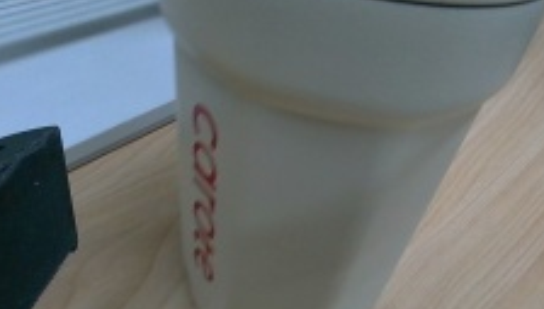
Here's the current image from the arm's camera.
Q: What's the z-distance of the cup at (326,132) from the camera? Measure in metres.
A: 0.114
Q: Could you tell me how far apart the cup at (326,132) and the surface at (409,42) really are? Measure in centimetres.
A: 2.7
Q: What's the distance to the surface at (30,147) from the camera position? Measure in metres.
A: 0.076
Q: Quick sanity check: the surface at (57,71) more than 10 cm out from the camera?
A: Yep.
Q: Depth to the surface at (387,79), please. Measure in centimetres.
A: 10.2
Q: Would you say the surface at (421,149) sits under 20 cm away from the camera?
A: Yep.
